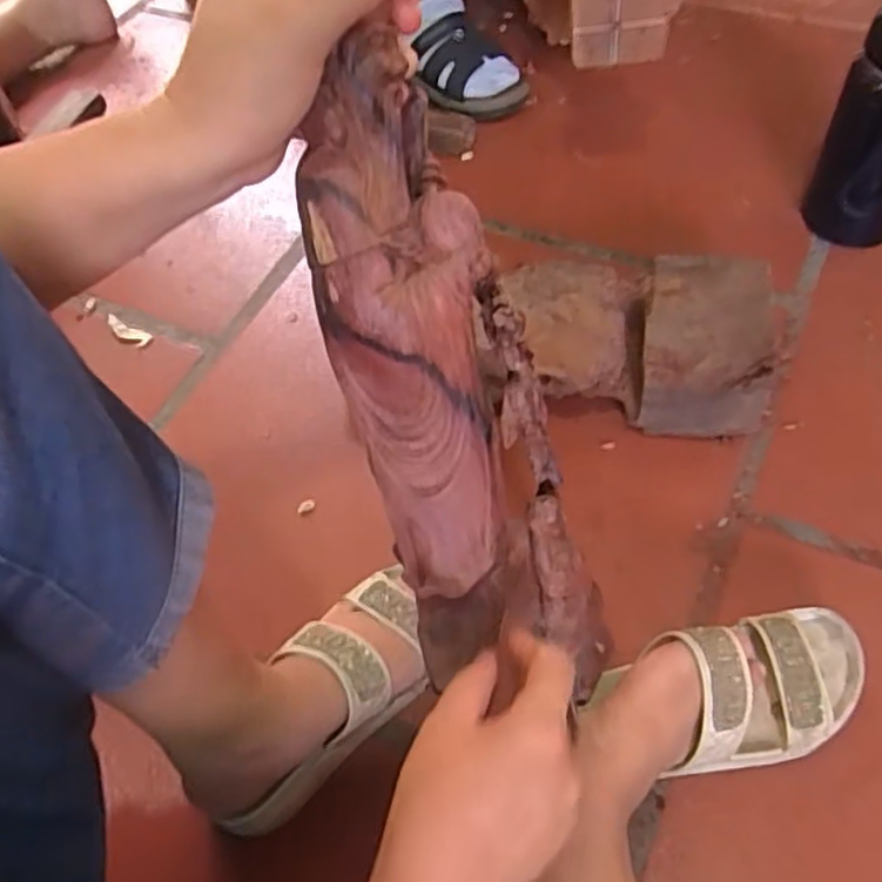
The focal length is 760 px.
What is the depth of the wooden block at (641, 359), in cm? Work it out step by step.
Edge pixels: (509, 301), (778, 301)
Real size: about 23.3 cm
Size in pixels = 778 - 509 = 269 px
Depth = focal length * real size / size in pixels = 760 * 23.3 / 269 = 65.8 cm
